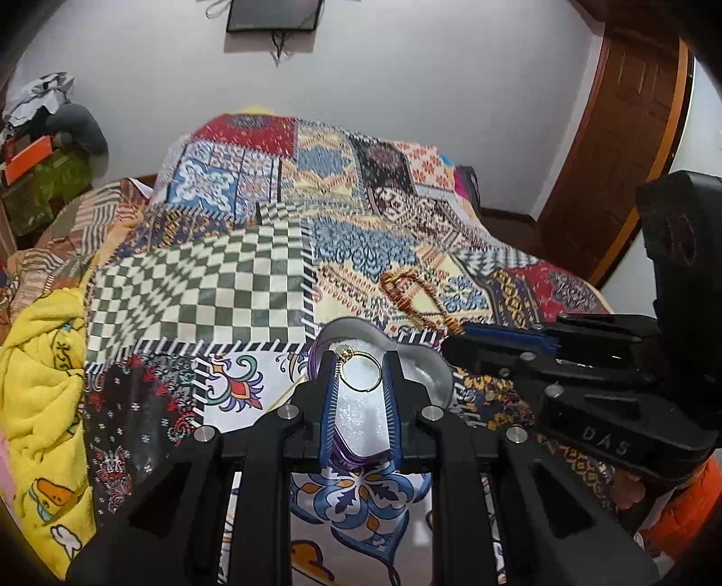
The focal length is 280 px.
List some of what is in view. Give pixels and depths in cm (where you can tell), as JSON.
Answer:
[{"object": "heart-shaped box", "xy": [422, 368], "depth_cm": 19.4}, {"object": "bracelet", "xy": [408, 295]}, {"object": "thin gold ring", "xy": [361, 373]}, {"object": "wooden door", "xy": [622, 149]}, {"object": "patchwork bedspread", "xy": [225, 280], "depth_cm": 20.3}, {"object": "yellow towel", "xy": [43, 383]}]

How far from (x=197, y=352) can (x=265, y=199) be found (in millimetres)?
365

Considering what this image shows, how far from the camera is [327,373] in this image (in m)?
0.108

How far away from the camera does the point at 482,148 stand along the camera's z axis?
4.847 feet

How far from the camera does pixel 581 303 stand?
272 mm

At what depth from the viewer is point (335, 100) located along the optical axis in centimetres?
112.0

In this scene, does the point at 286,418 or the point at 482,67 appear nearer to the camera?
the point at 286,418

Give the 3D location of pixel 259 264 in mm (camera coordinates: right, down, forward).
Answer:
(-86, -22, 221)

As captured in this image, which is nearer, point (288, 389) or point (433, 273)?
point (288, 389)

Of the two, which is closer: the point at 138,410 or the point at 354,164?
the point at 138,410

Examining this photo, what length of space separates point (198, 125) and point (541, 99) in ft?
6.771

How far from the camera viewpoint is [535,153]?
1.553m

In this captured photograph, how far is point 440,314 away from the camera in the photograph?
0.235 m

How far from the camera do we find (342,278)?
24.2 centimetres

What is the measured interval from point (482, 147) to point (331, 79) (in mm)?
1012

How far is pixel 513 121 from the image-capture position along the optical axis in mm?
1347

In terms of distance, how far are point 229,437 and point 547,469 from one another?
9.4cm

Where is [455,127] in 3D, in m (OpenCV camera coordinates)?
(0.539, -0.945, 1.348)
